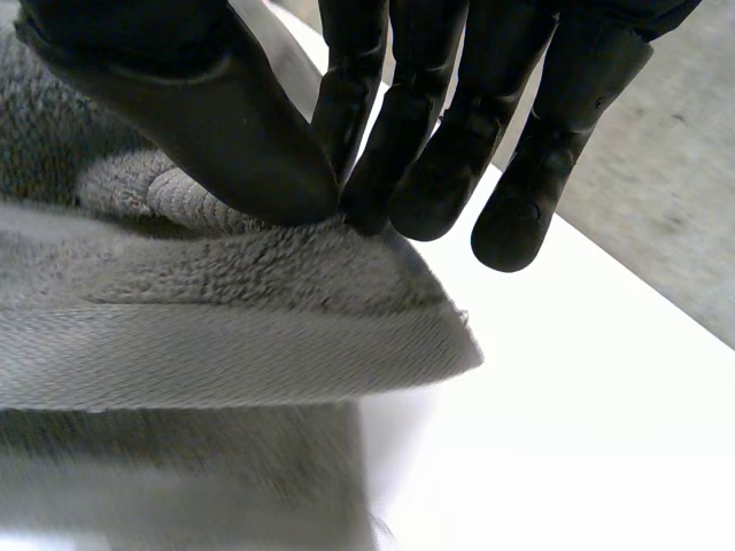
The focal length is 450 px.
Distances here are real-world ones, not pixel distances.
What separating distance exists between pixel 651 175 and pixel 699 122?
7.0 cm

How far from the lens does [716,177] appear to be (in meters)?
0.498

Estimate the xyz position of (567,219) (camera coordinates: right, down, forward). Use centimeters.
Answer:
(27.5, -7.0, 60.6)

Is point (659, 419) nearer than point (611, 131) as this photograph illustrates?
Yes

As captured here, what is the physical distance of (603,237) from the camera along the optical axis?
58.2 centimetres

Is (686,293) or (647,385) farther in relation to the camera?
(686,293)

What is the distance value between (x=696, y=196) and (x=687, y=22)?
0.621ft

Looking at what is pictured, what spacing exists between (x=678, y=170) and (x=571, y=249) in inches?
6.07

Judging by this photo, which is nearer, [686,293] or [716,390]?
[716,390]

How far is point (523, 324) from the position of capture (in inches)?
13.86

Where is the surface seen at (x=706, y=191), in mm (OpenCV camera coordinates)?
(387, -91, 505)

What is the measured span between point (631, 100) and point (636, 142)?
5.1 centimetres

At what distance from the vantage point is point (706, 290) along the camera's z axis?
0.524m

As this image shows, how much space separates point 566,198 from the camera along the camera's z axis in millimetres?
601

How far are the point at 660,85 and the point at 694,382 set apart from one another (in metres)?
0.335

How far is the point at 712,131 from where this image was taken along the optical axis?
0.492 m

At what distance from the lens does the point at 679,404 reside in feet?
1.179

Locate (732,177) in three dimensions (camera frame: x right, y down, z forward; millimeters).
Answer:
(402, -103, 489)

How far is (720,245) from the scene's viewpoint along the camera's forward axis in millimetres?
507

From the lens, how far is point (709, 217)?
0.509 meters

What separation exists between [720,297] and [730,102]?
215 millimetres
